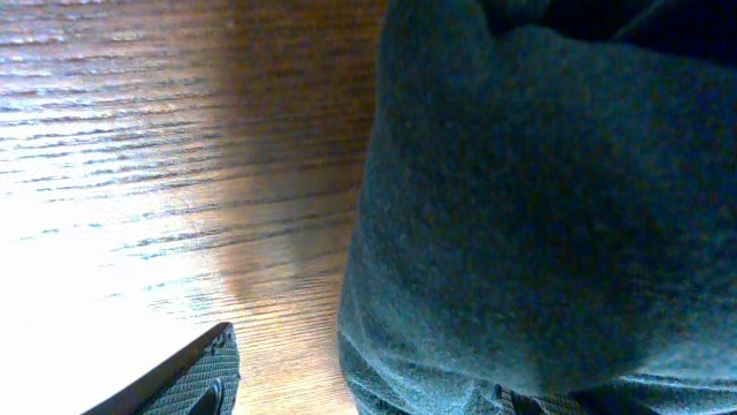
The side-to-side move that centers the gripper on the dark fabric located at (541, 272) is 2.8 centimetres to the right.
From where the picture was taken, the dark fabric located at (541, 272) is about 5.8 centimetres away.
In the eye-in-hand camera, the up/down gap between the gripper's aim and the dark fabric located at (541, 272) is 3.8 centimetres up.
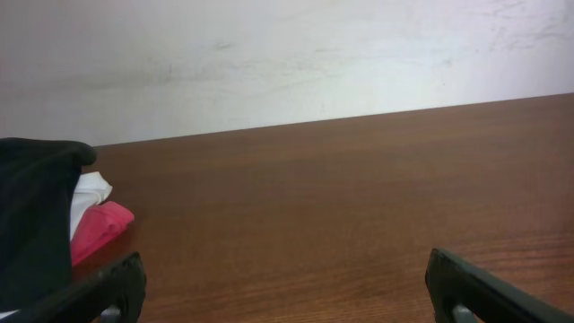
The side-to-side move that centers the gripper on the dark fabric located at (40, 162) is 28.4 centimetres to the left.
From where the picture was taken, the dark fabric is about 33.1 centimetres away.
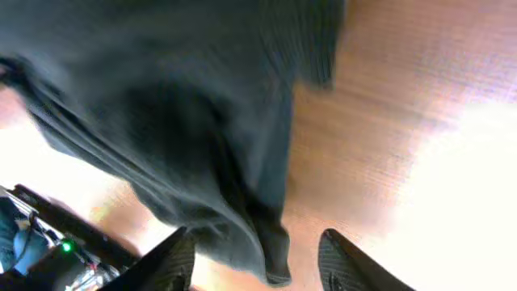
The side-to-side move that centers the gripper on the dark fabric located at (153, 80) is 6.1 centimetres to the left.
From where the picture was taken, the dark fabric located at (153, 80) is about 15.4 centimetres away.
